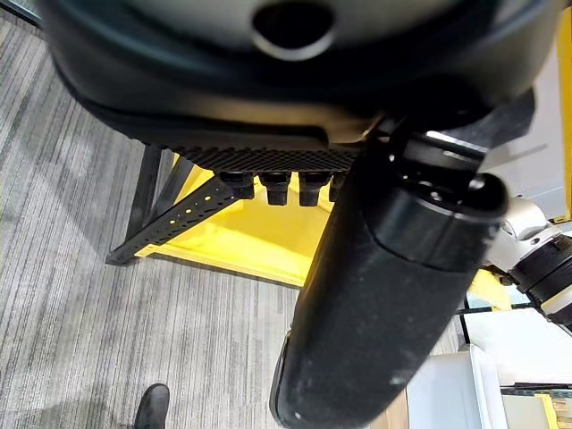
What distance is the spot at pixel 308,147 from the camera at? Roughly is fine. Use a full sentence.
The spot at pixel 308,147 lies at roughly 7 cm from the camera.

The spot at pixel 244,308 vs the spot at pixel 182,141: is the first one nearer the camera?
No

Estimate the real-world distance between the spot at pixel 296,358 and the spot at pixel 244,308. Roughly is fine. Use a full sentence.
The straight-line distance between the spot at pixel 296,358 and the spot at pixel 244,308 is 83 cm.

From the camera, how far is the spot at pixel 400,154? Roughly is fine. Use a full sentence.
The camera sees the spot at pixel 400,154 at a depth of 6 cm.

What's the z-distance of the spot at pixel 35,377 from the camera? Roughly is fine. Use a full sentence.
The camera sees the spot at pixel 35,377 at a depth of 50 cm.

Say the depth of the spot at pixel 371,368. Roughly is fine. Use a full sentence.
In this image, the depth of the spot at pixel 371,368 is roughly 8 cm.

How distant is the spot at pixel 400,154 from the spot at pixel 371,368? Roughly is fine. Use a full sentence.
distance from the spot at pixel 371,368 to the spot at pixel 400,154 is roughly 6 cm

